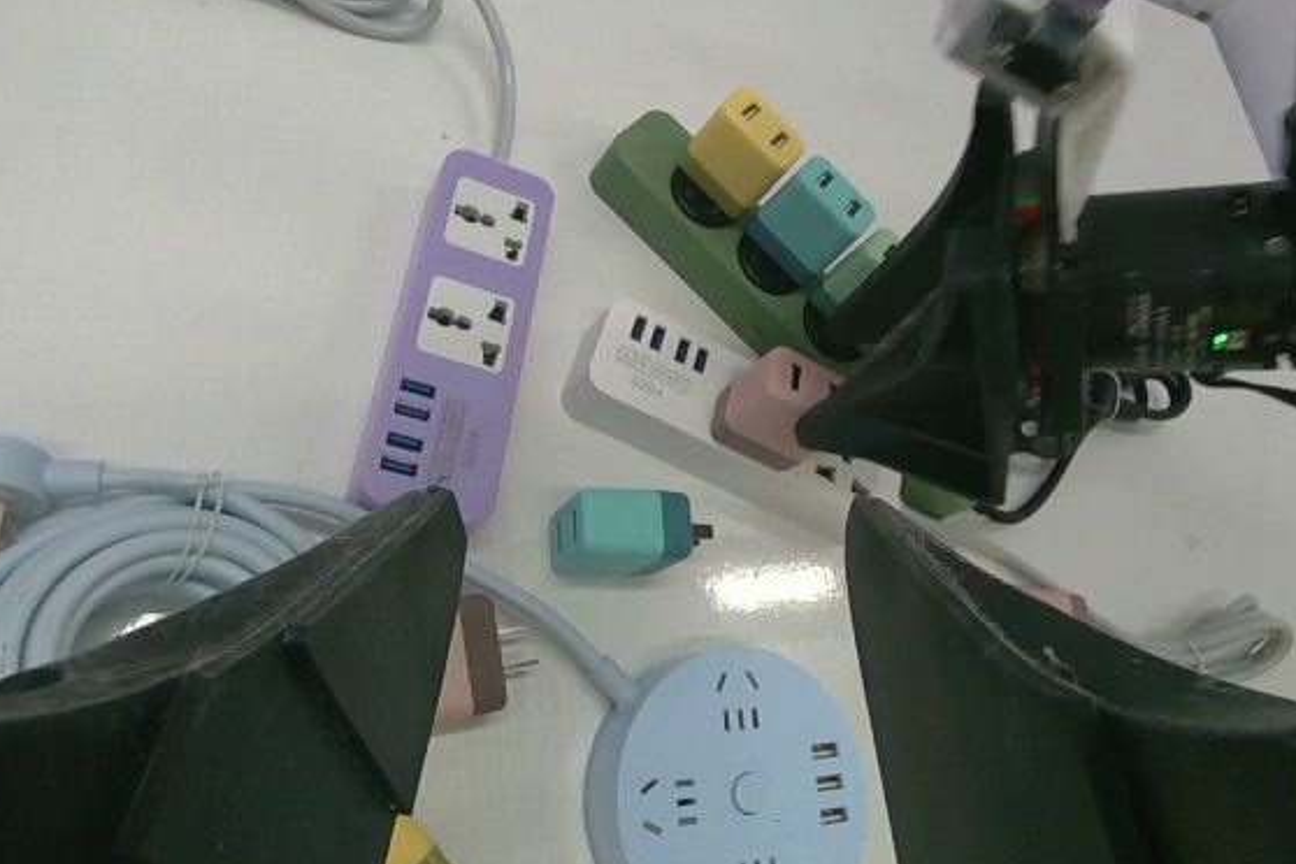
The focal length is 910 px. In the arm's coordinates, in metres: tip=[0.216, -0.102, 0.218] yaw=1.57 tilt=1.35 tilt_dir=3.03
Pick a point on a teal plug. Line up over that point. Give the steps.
Teal plug: pixel (609, 533)
Going straight down, the gripper lands at: (398, 671)
Error right in the picture ≈ 0.062 m
Error up in the picture ≈ 0.049 m
Picture right, in the arm's axes = (cos(yaw), sin(yaw)) = (cos(1.57), sin(1.57)) = (0.001, 1.000)
Picture up, in the arm's axes = (-sin(yaw), cos(yaw)) = (-1.000, 0.001)
Move = error right · picture right + error up · picture up = 0.062 · (0.001, 1.000) + 0.049 · (-1.000, 0.001) = (-0.049, 0.062) m
New position = tip + move = (0.216, -0.102) + (-0.049, 0.062) = (0.167, -0.040) m
Length of the move = √((-0.049)² + 0.062²) = 0.079 m
Lined up already (within 0.02 m)? 0.079 ≥ 0.02, so no
